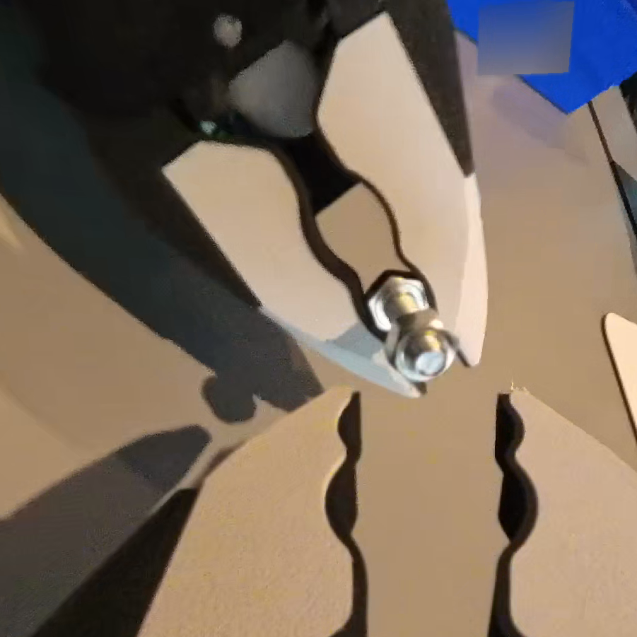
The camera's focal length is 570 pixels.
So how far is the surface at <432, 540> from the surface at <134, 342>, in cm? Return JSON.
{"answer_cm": 13.4}
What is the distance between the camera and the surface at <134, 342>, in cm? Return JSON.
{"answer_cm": 19.6}
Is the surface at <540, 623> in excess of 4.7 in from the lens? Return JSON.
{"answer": false}
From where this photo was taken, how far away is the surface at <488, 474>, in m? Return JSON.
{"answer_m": 0.263}
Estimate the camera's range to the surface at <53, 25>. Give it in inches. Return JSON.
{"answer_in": 6.1}
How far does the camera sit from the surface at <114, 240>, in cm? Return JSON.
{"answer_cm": 21.2}
